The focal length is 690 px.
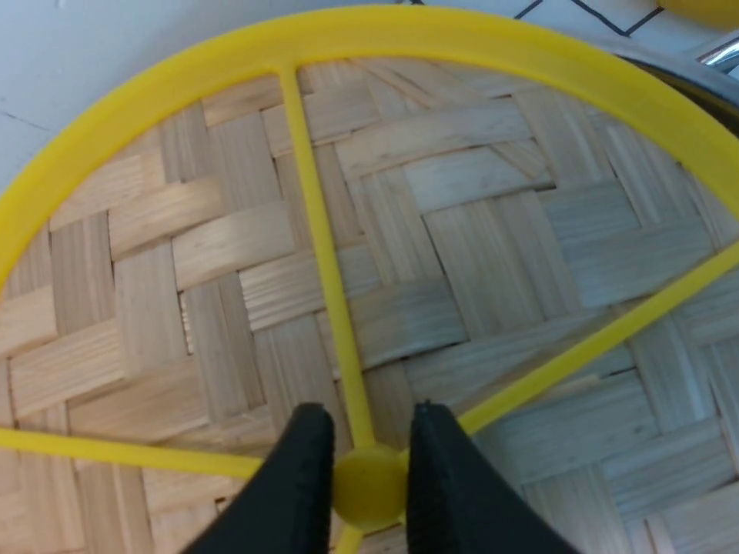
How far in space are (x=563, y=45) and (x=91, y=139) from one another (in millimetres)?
111

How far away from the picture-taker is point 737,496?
13.1 centimetres

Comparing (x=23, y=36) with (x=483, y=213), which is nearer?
(x=483, y=213)

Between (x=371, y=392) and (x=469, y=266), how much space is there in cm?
3.2

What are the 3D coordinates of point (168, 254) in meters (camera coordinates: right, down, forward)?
(-0.043, -0.005, 0.150)

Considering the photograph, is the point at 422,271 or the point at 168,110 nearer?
the point at 422,271

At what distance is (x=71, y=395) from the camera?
14.5cm

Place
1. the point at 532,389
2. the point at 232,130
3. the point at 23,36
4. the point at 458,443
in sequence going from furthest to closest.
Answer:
the point at 23,36 → the point at 232,130 → the point at 532,389 → the point at 458,443

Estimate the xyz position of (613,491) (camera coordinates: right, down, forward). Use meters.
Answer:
(0.045, 0.040, 0.130)

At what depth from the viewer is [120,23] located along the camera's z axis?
9.72 inches

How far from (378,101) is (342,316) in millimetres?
53

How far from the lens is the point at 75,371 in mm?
146

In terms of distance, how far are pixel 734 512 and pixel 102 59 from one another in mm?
237

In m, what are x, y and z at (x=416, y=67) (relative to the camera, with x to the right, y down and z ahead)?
(0.011, -0.049, 0.163)

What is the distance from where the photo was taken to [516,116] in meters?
0.156

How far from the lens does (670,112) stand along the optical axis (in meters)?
0.154

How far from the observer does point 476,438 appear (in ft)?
0.426

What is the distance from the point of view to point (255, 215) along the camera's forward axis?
0.150 meters

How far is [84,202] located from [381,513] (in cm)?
10.0

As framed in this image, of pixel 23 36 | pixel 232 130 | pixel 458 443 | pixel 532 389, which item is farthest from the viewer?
pixel 23 36

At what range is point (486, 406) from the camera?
13.2 cm

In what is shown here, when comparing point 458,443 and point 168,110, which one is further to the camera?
point 168,110

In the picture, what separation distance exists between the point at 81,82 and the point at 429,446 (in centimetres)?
21.3
